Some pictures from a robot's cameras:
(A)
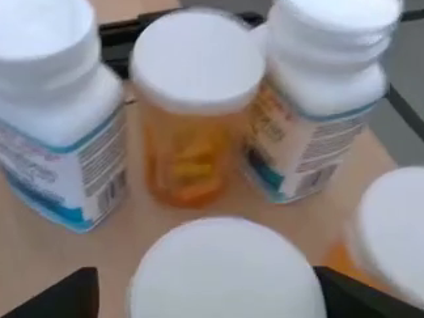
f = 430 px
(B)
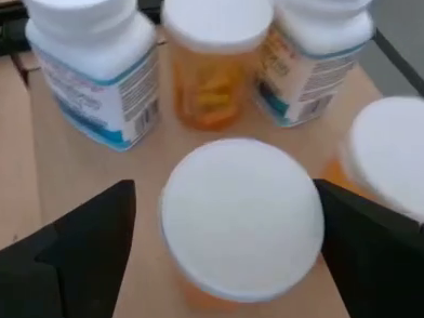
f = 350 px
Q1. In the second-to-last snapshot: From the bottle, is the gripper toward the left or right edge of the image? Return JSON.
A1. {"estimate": "right"}

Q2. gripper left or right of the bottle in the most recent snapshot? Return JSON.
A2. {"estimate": "right"}

